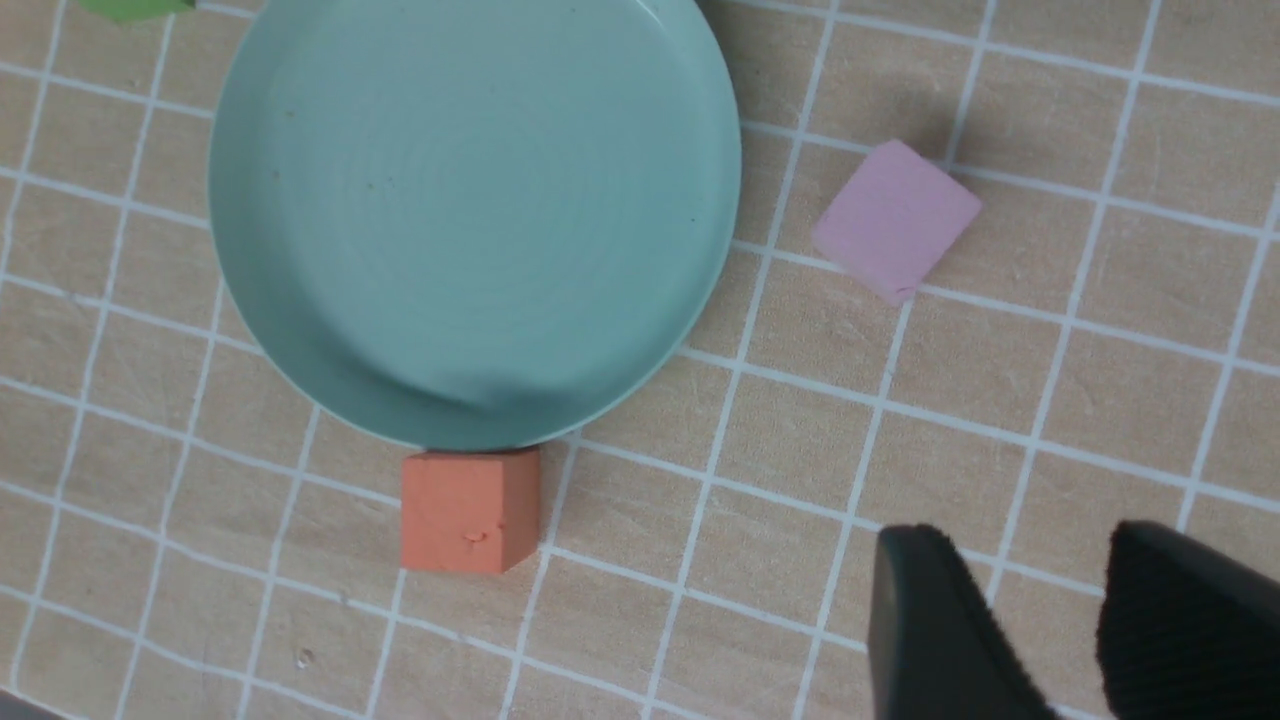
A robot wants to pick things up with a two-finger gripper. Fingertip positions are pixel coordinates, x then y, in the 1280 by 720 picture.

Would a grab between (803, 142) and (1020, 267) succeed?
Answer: Yes

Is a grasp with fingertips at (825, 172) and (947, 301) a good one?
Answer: Yes

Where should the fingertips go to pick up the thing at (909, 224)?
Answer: [[817, 176], [962, 285]]

